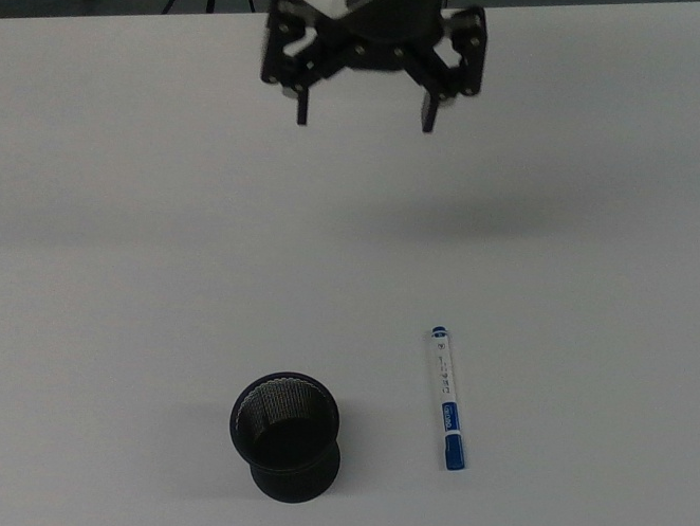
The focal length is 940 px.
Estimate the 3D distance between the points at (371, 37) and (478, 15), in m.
0.089
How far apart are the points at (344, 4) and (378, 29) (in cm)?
7.1
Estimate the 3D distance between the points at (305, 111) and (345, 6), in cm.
17.3
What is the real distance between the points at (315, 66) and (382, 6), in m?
0.091
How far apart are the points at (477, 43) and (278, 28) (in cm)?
12.9
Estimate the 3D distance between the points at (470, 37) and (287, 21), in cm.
11.9
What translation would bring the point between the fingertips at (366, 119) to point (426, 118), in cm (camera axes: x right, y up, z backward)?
4.5, -0.1, 0.7
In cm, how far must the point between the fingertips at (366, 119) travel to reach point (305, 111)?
5.0
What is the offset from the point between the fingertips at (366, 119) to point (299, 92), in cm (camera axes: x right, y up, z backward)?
-4.3, 0.6, 4.7
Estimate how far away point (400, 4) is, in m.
0.556
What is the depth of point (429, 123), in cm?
69.0
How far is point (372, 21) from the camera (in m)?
0.566
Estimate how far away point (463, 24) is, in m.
0.618
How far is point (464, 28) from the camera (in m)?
0.617
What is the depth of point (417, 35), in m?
0.584
